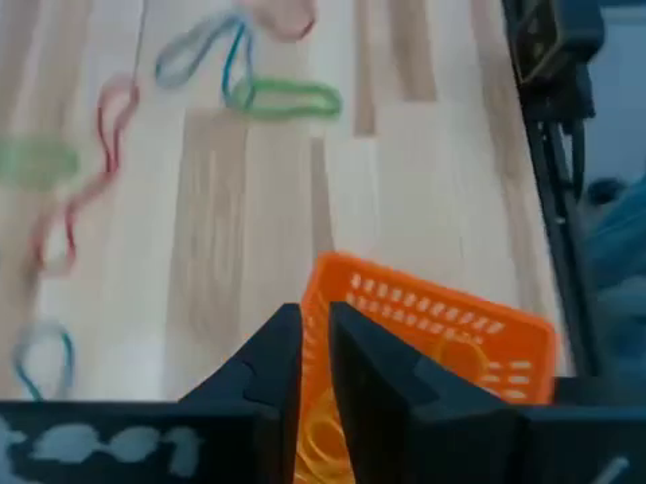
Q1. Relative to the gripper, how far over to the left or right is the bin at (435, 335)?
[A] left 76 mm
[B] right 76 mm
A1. [B]

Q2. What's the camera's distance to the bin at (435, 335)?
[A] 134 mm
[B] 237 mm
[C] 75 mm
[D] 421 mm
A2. [B]

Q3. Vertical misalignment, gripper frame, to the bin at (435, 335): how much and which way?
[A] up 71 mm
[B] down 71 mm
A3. [B]

